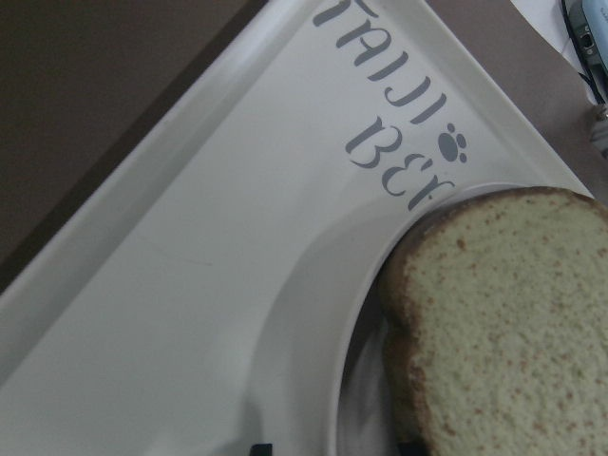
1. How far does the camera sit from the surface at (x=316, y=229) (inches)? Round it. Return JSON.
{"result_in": 7}
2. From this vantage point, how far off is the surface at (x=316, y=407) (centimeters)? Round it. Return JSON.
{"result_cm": 17}
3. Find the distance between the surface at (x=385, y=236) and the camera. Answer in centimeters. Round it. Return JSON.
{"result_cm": 19}
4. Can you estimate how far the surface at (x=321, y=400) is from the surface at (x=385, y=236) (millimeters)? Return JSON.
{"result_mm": 73}
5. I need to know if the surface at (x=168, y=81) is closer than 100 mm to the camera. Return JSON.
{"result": false}
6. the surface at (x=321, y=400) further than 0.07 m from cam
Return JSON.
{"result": true}
